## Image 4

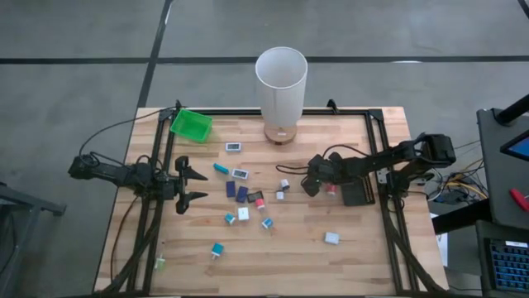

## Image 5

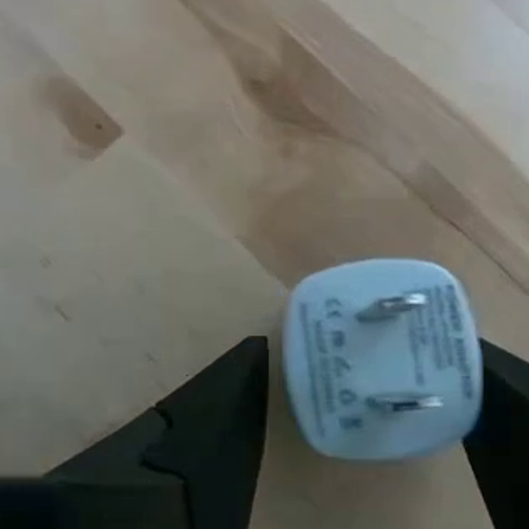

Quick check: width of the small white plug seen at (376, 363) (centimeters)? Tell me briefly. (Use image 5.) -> Approximately 3.2 centimeters.
